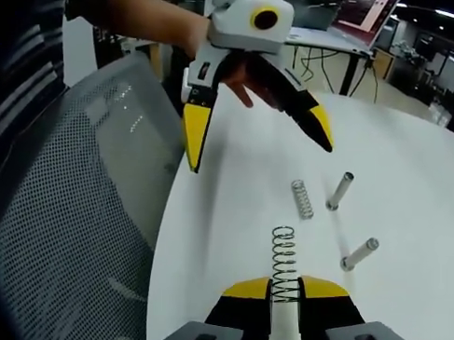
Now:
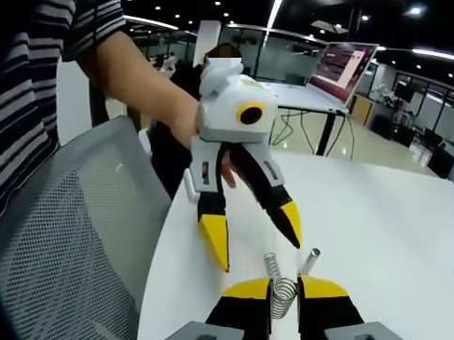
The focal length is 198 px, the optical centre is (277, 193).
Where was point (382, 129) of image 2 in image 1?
[402, 84]
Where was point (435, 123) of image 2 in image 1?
out of view
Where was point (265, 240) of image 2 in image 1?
[292, 169]
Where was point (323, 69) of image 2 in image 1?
[344, 14]
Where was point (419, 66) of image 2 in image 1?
[441, 27]
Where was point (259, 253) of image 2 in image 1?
[286, 182]
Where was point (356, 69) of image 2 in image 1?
[380, 14]
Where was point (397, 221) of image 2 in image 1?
[422, 165]
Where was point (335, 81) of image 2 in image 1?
[357, 25]
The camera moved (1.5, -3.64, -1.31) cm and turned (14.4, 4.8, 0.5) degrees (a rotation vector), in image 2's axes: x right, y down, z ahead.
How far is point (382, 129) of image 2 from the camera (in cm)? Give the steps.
Match in image 1: (402, 84)
Lens distortion: too large to triangulate
Depth ≈ 438.2 cm
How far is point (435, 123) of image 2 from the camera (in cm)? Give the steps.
Match in image 1: out of view, so can't triangulate
Depth ≈ 356.4 cm
